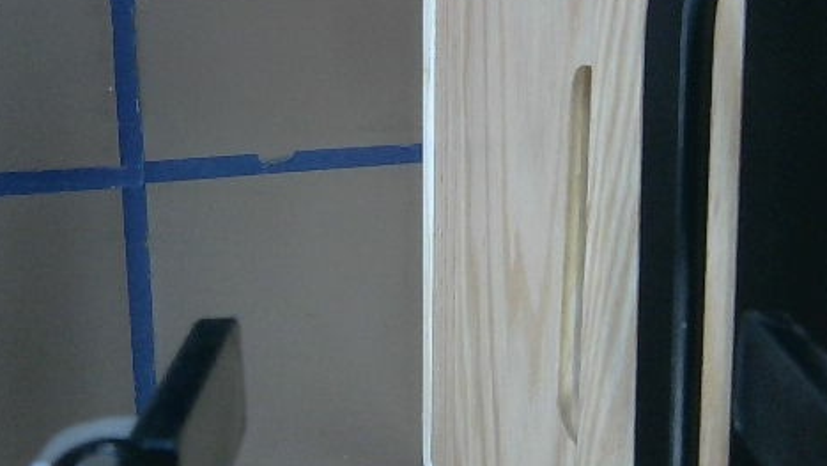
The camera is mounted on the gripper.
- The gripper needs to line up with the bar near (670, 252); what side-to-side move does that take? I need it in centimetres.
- 3.2 cm right.
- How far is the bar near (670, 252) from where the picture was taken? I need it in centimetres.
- 15.1 cm.
